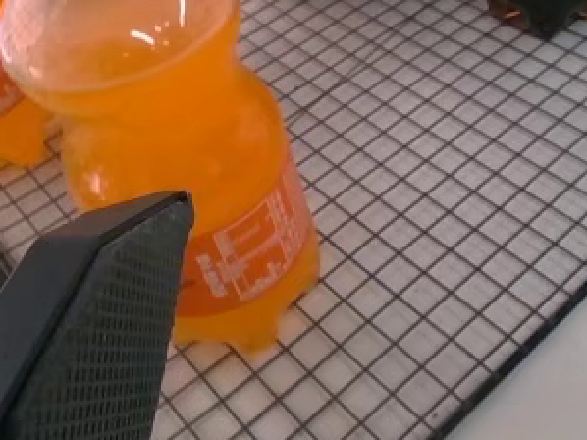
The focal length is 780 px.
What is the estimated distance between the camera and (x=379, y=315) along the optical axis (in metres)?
0.252

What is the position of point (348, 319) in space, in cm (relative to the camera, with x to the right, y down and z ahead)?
(1.8, 3.2, 25.4)

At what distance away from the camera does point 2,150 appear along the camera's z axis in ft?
1.084

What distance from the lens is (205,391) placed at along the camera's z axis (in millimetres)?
250

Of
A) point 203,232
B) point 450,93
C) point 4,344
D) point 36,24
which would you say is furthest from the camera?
point 450,93

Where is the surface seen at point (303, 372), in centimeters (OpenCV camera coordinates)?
(0.4, 4.7, 24.6)

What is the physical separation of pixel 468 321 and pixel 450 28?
6.16 inches

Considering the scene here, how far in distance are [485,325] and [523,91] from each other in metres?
0.111

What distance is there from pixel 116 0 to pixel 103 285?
0.107 metres

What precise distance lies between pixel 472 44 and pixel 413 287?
5.14 inches

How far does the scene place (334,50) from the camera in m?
0.347

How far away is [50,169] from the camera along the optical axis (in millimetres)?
336

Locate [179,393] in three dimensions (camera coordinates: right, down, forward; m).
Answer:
(-0.035, 0.053, 0.251)

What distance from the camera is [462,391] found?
228 mm

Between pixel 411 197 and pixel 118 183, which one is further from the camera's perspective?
pixel 411 197

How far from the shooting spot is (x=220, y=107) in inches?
7.58

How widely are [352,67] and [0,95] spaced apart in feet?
0.469

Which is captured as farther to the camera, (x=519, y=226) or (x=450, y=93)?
(x=450, y=93)

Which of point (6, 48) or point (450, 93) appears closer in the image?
point (6, 48)

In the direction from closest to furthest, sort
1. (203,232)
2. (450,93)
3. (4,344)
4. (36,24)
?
(4,344) → (36,24) → (203,232) → (450,93)

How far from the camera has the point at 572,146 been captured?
0.279m

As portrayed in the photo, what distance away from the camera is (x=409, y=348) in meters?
0.241

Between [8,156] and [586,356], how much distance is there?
0.241 m
